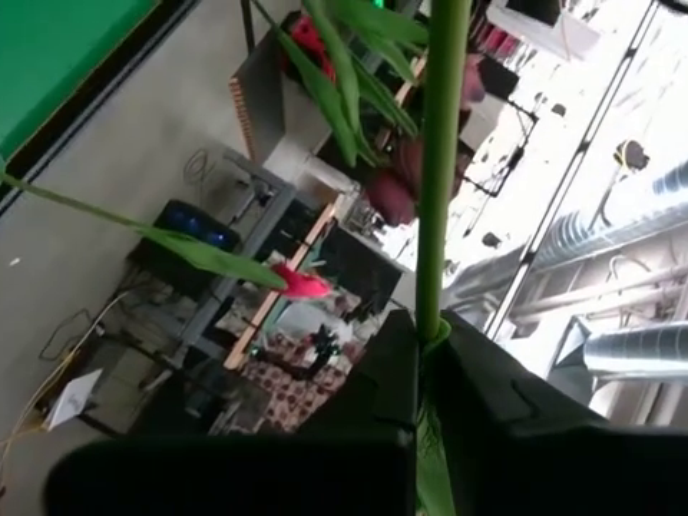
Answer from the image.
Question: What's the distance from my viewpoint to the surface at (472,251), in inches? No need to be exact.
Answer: Approx. 171 in.

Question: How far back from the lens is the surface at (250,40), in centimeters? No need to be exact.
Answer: Approx. 248 cm.

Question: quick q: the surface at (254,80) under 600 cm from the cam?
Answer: Yes.

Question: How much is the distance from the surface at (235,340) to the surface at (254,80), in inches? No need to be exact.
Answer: Approx. 64 in.

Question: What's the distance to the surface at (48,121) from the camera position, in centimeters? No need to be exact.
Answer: Approx. 44 cm.

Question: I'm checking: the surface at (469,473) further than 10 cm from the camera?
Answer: No.

